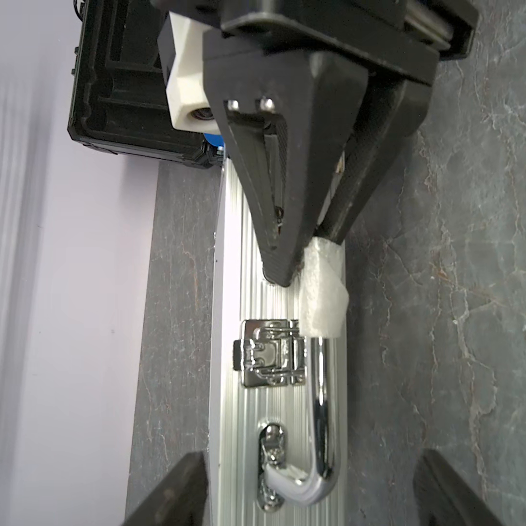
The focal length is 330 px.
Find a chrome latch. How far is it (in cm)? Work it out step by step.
Pixel: (269, 348)
Endpoints: (267, 320), (269, 385)
Span in pixels = √((269 − 267)² + (385 − 320)²) = 65 px
Actual span ≈ 2.8 cm
Distance from the camera = focal length × actual span ÷ span in pixels = 330 × 2.8 ÷ 65 = 14.2 cm
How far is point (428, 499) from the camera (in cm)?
9.2
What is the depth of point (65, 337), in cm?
55.3
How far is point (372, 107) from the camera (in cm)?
10.4
